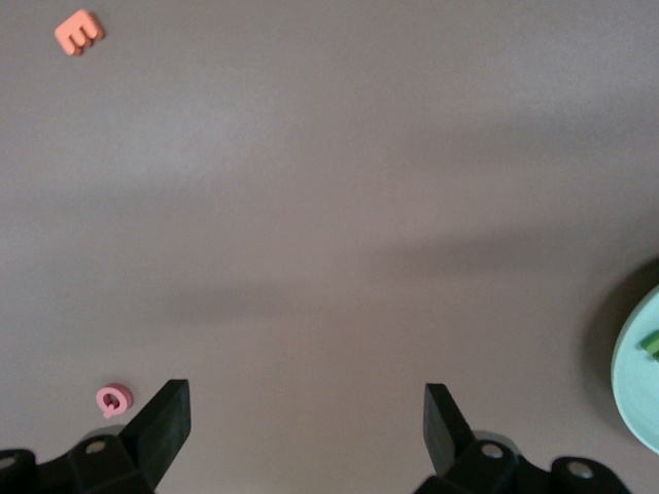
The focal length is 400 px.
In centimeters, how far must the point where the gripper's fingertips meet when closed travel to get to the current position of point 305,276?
18.6

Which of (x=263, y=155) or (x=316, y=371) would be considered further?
(x=316, y=371)

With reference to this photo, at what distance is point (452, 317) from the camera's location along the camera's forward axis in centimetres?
34.2

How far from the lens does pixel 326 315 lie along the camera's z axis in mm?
354

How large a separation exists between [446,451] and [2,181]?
41.7 centimetres

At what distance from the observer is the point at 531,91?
0.940 ft

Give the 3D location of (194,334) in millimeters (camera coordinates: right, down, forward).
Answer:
(-130, 79, 374)

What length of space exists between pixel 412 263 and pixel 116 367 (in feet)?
1.005

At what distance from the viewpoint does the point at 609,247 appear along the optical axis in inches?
12.29

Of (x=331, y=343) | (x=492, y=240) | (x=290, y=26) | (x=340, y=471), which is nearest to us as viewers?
(x=290, y=26)

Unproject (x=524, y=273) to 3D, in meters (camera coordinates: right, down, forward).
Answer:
(0.157, 0.018, 0.325)

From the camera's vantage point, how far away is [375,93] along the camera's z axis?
0.298m

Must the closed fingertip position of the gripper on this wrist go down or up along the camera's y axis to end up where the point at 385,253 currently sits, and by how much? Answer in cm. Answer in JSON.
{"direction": "up", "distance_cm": 6.0}

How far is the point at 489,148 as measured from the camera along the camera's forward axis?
0.986 ft

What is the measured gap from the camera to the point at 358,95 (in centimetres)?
29.9

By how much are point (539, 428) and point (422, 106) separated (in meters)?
0.306

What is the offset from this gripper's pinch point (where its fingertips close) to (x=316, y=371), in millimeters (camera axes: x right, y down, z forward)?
(-5, 49, 207)

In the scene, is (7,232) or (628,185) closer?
(628,185)

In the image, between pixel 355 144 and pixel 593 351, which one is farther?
pixel 593 351

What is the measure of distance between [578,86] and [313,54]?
19.2 centimetres

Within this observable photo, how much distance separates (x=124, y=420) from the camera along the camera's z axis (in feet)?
1.347

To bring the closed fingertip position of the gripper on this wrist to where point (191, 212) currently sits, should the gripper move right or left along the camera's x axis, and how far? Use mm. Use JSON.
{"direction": "left", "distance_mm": 110}

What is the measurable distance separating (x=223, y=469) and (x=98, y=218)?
0.283 metres

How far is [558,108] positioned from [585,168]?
5.0cm

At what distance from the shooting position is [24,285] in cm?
37.7

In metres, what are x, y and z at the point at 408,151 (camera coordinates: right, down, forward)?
(0.058, -0.077, 0.307)

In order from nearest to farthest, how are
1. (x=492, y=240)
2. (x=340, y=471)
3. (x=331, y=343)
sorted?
1. (x=492, y=240)
2. (x=331, y=343)
3. (x=340, y=471)
